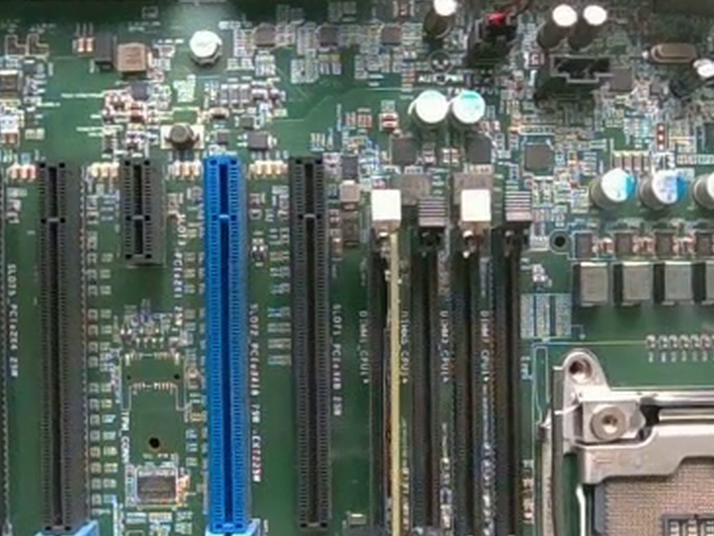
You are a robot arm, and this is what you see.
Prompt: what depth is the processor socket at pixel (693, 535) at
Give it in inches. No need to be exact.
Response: About 8 inches

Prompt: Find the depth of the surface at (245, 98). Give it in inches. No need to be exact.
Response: About 8 inches

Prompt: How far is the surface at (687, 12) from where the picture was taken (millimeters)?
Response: About 198 millimeters

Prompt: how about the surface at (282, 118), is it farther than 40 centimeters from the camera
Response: No

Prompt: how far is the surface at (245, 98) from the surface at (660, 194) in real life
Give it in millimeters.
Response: About 105 millimeters

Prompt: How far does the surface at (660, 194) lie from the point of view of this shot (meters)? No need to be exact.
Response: About 0.19 meters

